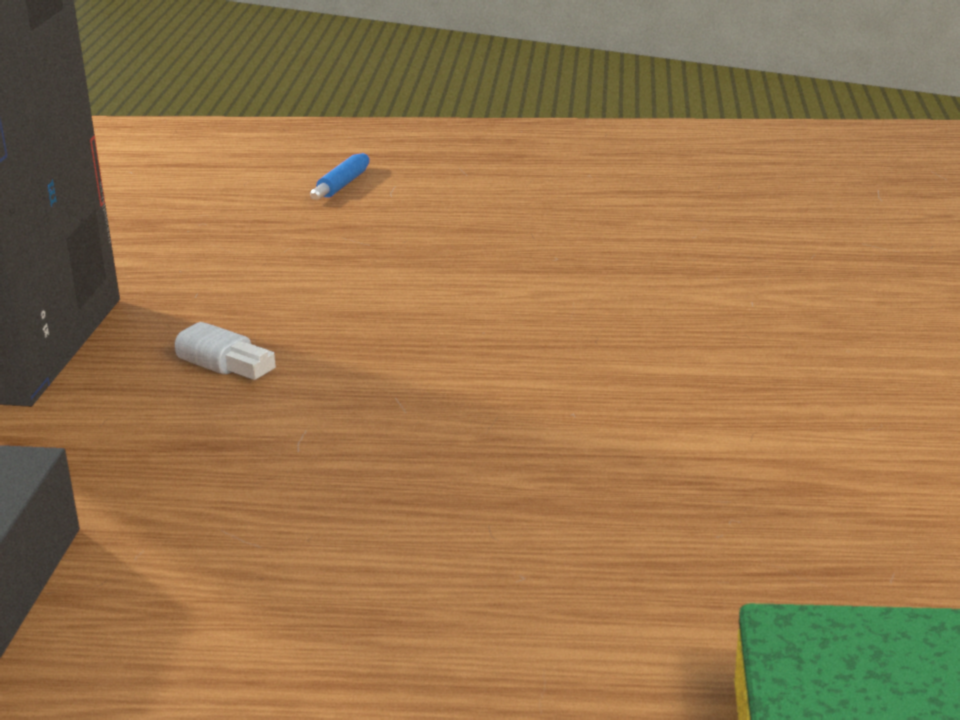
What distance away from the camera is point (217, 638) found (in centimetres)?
44.5

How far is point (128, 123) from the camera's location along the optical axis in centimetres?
84.6

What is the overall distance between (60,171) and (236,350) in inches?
3.78

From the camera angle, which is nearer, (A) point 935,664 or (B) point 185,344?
(A) point 935,664

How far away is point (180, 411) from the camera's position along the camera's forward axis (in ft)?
1.847

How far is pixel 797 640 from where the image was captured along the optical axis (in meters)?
0.395

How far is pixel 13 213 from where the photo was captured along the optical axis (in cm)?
54.4

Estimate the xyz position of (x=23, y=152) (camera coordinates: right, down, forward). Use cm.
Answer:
(-16.5, -7.5, 55.0)

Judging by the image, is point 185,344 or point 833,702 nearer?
point 833,702

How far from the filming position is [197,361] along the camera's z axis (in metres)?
0.589

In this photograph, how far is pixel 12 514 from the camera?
0.449 meters

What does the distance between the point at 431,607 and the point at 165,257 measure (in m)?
0.289

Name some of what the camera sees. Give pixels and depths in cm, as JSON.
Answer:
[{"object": "plug", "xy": [340, 176], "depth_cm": 74.4}]

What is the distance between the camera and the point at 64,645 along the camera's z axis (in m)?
0.445

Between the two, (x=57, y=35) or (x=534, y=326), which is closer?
(x=57, y=35)

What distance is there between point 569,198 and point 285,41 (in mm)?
3430

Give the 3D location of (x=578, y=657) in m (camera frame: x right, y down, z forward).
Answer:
(0.028, 0.085, 0.434)

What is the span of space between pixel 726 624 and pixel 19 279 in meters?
0.283
